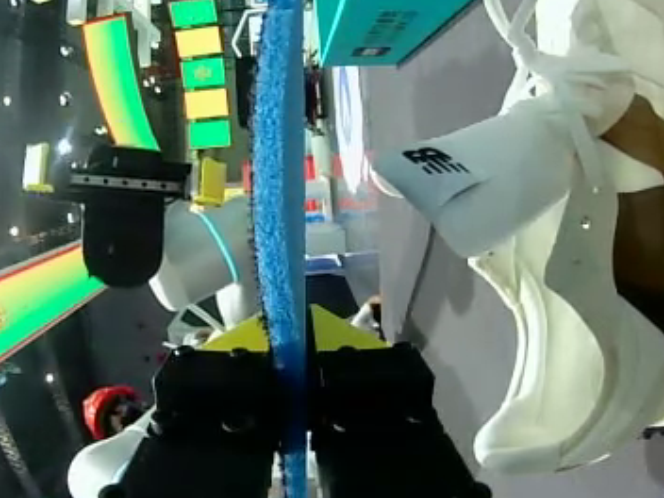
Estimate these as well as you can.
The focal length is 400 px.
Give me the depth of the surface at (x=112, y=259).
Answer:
Around 10.7 in.
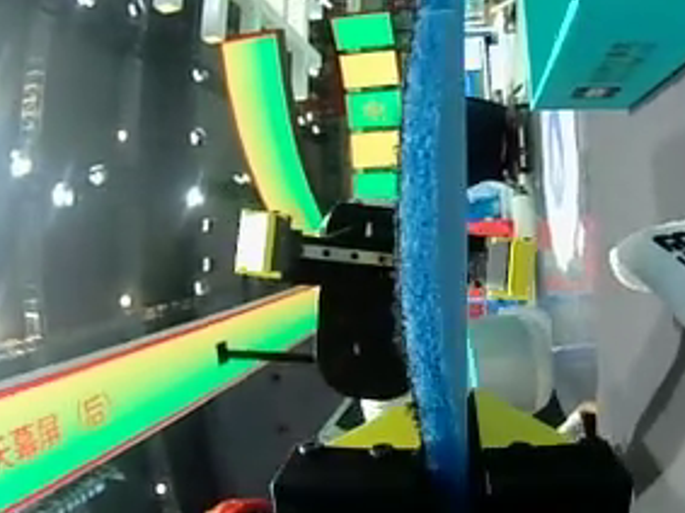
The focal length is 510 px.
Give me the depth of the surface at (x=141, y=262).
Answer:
Around 243.2 in.
